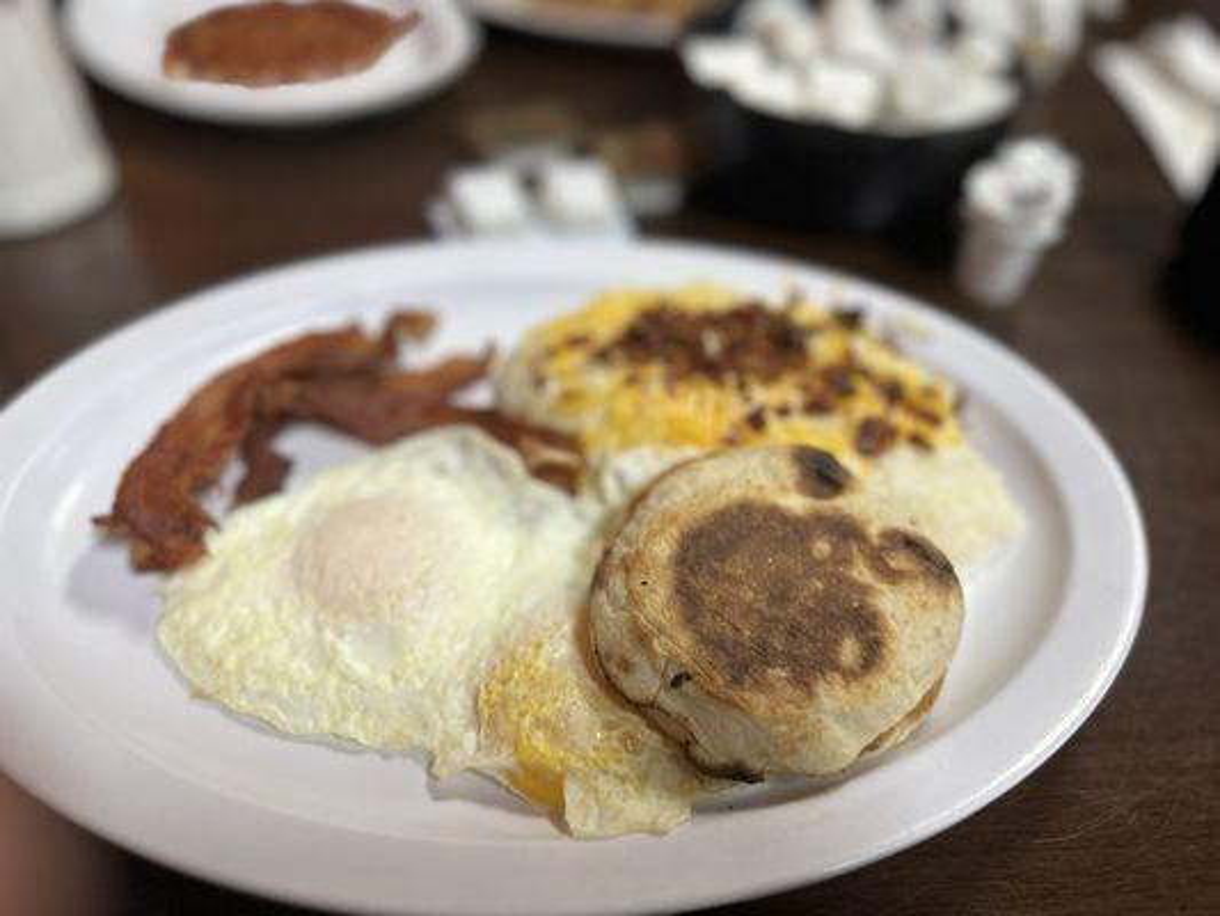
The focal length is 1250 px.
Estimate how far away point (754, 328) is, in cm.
39.4
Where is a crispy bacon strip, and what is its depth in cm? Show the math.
Pixel: (298, 395)
Opposite edges: (97, 523), (486, 372)
Size in pixels = sqrt((486 - 97)**2 + (523 - 372)**2) = 417 px
Actual size ~ 12.7 cm
Distance from the camera = focal length * actual size / size in pixels = 1250 * 12.7 / 417 = 38.1 cm
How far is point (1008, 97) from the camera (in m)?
0.500
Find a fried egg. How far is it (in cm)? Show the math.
Pixel: (429, 630)
Opposite edges: (214, 534), (699, 782)
Size in pixels = sqrt((699 - 214)**2 + (782 - 534)**2) = 545 px
Actual size ~ 14.0 cm
Distance from the camera = focal length * actual size / size in pixels = 1250 * 14.0 / 545 = 32.1 cm
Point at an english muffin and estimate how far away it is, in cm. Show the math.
Pixel: (774, 612)
Opposite edges: (600, 566), (948, 662)
Size in pixels = sqrt((948 - 600)**2 + (662 - 566)**2) = 361 px
Actual size ~ 8.6 cm
Distance from the camera = focal length * actual size / size in pixels = 1250 * 8.6 / 361 = 29.8 cm
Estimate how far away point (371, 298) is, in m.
0.429
